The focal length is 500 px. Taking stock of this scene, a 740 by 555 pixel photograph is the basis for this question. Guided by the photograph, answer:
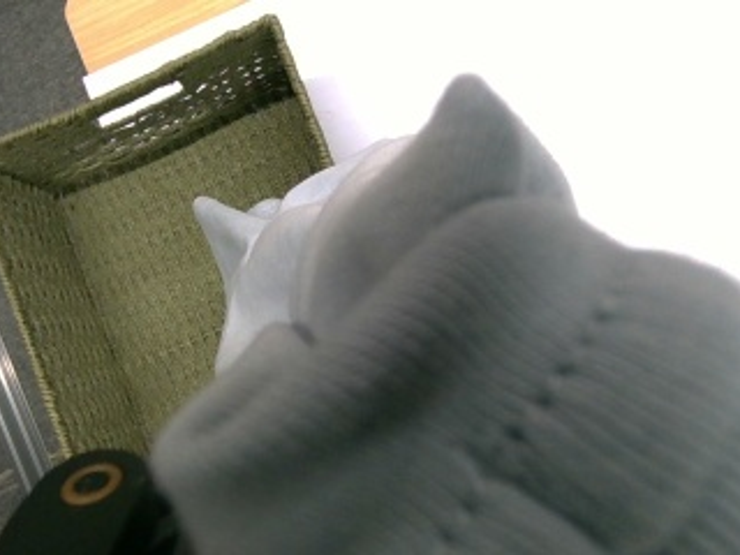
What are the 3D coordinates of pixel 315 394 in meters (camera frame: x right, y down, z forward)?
(-0.007, 0.015, 0.064)

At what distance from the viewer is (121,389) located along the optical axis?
1.428 ft

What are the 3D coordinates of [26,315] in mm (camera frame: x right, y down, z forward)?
(-252, 28, 347)

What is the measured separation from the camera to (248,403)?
68mm

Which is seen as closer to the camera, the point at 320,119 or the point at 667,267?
the point at 667,267

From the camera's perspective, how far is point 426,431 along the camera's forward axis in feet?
0.206

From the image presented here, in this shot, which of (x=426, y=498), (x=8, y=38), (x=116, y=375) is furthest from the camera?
(x=8, y=38)

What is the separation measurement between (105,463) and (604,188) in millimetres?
479

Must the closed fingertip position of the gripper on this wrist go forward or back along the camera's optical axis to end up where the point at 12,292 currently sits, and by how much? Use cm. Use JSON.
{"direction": "forward", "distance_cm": 22.7}

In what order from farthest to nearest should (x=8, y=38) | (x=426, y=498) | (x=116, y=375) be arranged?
1. (x=8, y=38)
2. (x=116, y=375)
3. (x=426, y=498)

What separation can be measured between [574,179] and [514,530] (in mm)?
455

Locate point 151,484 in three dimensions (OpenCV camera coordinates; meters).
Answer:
(-0.031, 0.030, 0.069)

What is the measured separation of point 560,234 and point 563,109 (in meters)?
0.448

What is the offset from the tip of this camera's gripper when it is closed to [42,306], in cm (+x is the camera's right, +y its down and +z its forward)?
(-25.4, 1.5, 25.5)

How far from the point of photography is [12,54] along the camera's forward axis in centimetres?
108.4

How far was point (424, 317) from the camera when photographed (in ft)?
0.209

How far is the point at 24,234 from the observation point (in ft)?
1.243

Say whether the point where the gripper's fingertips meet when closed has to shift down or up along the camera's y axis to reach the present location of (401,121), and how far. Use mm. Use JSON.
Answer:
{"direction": "up", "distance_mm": 151}

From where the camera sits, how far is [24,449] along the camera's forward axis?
1.081 meters

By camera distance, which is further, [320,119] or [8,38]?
[8,38]

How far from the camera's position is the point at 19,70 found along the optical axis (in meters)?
1.084

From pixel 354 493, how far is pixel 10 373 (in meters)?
1.322

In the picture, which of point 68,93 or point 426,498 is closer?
point 426,498

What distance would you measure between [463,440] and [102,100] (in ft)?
1.264

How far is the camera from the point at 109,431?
1.291 feet

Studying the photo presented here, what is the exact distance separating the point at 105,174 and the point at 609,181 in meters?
0.459

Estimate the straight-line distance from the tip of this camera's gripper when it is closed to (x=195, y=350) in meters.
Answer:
0.377
